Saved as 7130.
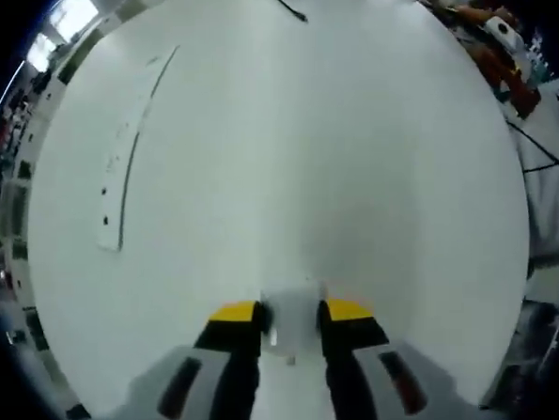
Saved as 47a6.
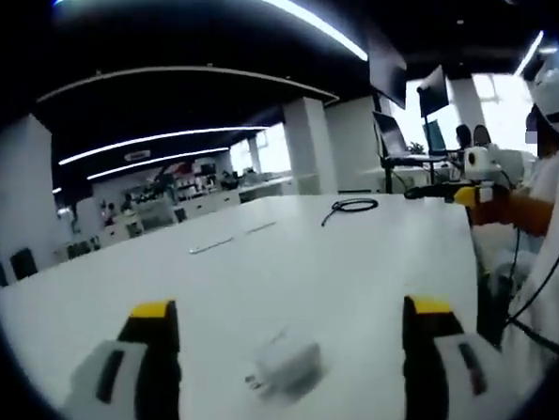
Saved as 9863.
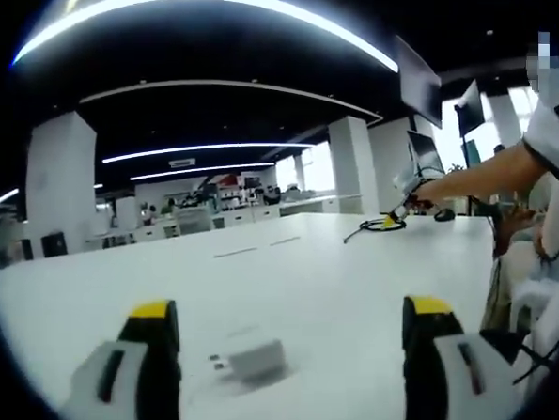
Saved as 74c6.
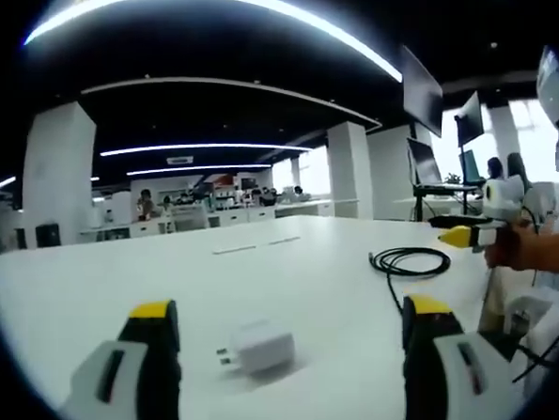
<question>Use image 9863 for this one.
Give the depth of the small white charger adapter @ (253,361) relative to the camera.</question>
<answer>12.6 cm</answer>
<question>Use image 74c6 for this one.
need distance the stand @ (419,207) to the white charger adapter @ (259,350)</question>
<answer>109.6 cm</answer>
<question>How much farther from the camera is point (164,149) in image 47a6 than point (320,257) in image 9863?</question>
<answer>483.8 cm</answer>
